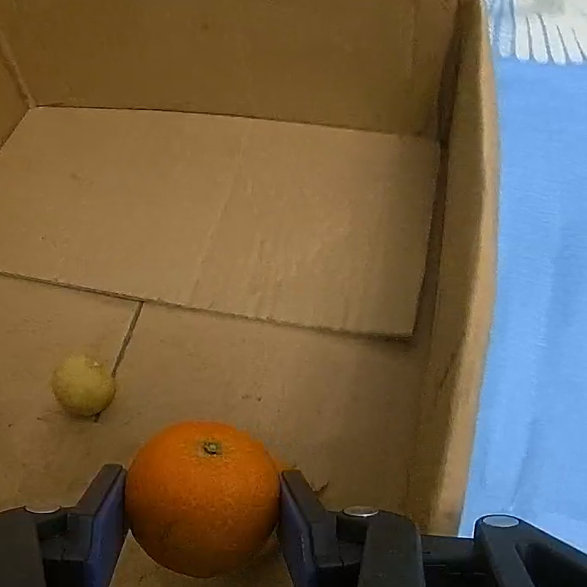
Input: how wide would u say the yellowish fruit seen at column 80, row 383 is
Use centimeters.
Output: 2.6
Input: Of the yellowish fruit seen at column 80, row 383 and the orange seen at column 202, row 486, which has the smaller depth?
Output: orange
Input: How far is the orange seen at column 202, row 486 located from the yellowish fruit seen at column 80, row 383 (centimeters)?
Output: 14.9
